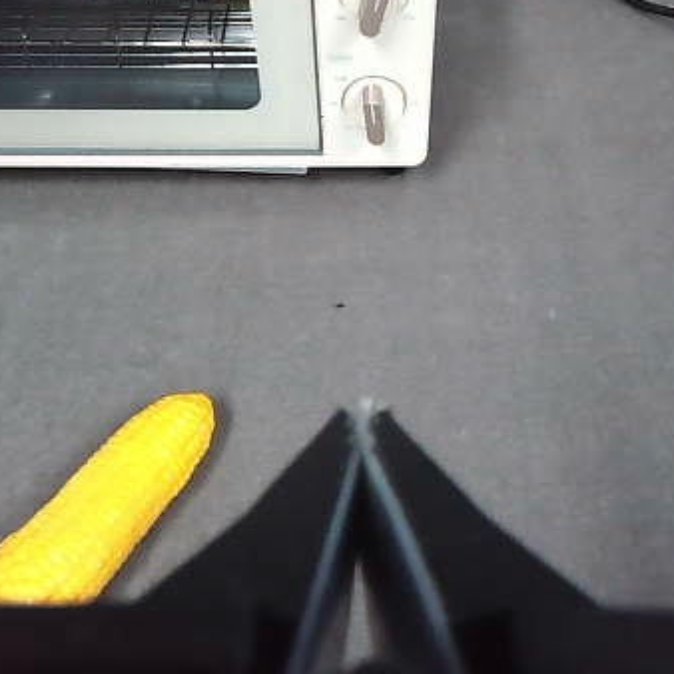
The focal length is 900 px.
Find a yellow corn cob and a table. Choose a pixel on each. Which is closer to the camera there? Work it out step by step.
Yellow corn cob: at (104, 505), depth ≈ 39.5 cm
Table: at (613, 282), depth ≈ 53.1 cm
Compare the depths: 39.5 < 53.1
Closer: yellow corn cob
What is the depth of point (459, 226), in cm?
56.0
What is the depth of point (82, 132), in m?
0.541
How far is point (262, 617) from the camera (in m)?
0.063
